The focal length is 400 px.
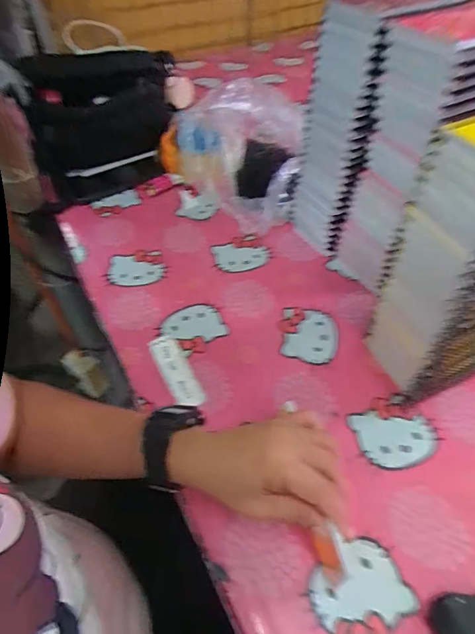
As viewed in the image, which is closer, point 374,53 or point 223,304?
point 374,53

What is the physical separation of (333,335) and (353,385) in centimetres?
7.3

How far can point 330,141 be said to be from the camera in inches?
19.85

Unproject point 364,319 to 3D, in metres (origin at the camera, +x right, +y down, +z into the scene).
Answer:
(0.163, 0.004, 0.511)

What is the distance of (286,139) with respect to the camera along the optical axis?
748mm

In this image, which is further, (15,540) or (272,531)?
(272,531)

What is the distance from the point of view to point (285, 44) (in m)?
1.180

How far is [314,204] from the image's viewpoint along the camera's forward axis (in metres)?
0.566

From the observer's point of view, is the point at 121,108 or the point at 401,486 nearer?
the point at 401,486

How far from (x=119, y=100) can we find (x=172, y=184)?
0.173 meters

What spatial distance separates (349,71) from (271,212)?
232 millimetres

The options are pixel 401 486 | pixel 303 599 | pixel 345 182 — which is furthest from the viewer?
pixel 345 182

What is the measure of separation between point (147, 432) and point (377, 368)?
0.908ft

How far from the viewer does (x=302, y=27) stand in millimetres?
1275

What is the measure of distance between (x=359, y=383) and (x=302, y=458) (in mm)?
194

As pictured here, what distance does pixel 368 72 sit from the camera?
0.419 m

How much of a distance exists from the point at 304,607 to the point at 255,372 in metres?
0.224

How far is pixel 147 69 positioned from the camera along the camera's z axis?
69.0cm

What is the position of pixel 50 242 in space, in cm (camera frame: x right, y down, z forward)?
(-32.1, -12.8, 68.8)

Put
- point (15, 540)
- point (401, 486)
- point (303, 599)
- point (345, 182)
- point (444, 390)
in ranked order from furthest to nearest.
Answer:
point (345, 182), point (444, 390), point (401, 486), point (303, 599), point (15, 540)

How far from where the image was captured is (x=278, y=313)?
522 mm

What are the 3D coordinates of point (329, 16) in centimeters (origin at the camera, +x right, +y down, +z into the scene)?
(9.9, -32.2, 43.0)

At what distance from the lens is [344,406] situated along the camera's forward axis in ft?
1.425
